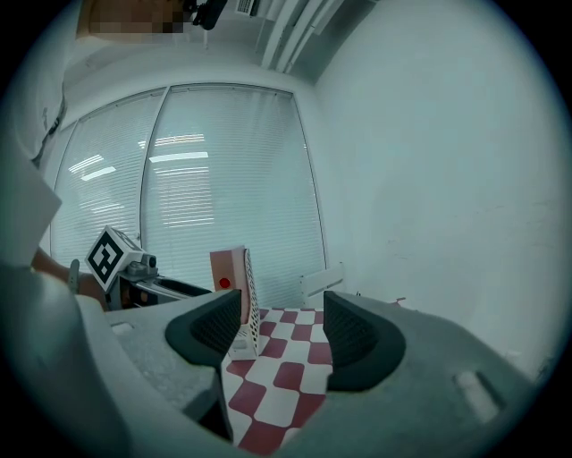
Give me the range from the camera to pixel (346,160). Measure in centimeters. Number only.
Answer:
96.1
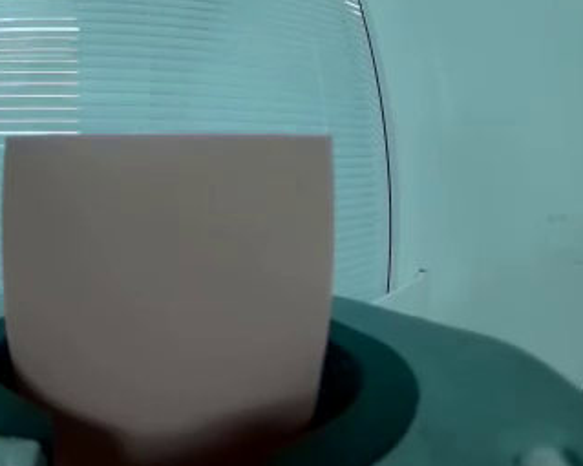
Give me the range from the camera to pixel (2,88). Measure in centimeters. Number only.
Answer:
22.5
